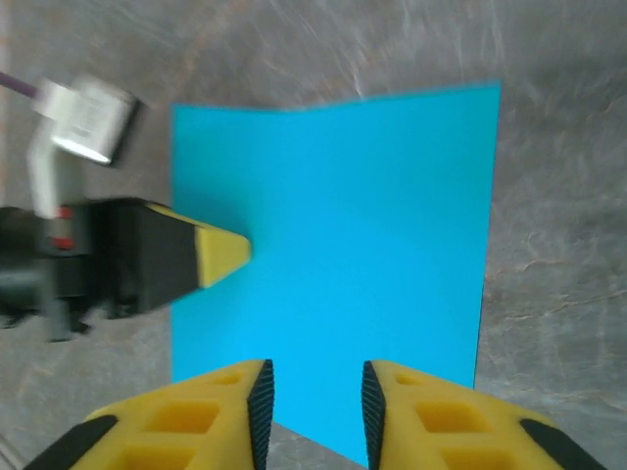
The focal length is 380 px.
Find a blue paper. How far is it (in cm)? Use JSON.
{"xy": [358, 200], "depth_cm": 20.3}
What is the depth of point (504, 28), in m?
0.163
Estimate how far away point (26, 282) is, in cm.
19.2
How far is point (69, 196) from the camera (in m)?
0.199
